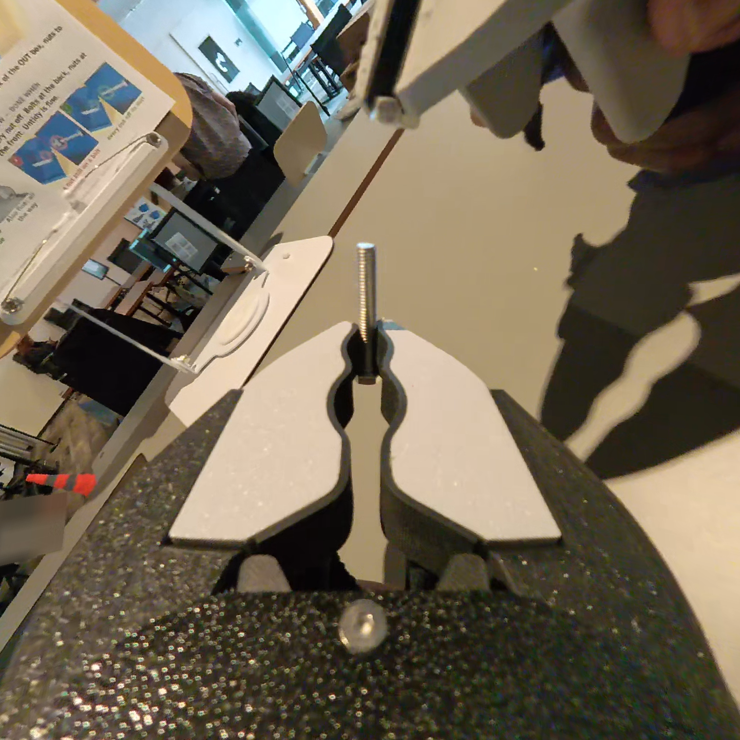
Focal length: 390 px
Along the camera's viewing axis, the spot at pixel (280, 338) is 34 cm out.
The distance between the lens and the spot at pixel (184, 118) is 39 cm.
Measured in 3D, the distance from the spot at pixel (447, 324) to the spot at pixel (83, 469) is 544 cm.
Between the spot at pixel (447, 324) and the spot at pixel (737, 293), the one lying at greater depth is the spot at pixel (447, 324).
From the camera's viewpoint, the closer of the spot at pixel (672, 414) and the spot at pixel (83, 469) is the spot at pixel (672, 414).
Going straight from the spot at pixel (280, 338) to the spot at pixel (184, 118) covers 26 cm.
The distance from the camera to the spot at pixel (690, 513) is 12 cm.
